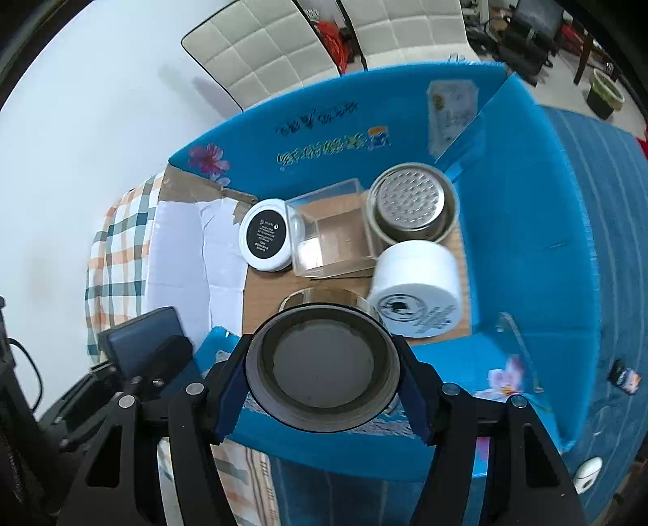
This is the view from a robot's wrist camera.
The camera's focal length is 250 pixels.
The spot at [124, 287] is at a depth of 41.8 centimetres.
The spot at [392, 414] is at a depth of 14.0 centimetres.
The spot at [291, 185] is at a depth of 24.0 centimetres.
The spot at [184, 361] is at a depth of 12.5 centimetres.
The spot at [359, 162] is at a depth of 20.3 centimetres.
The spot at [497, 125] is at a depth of 12.0 centimetres.
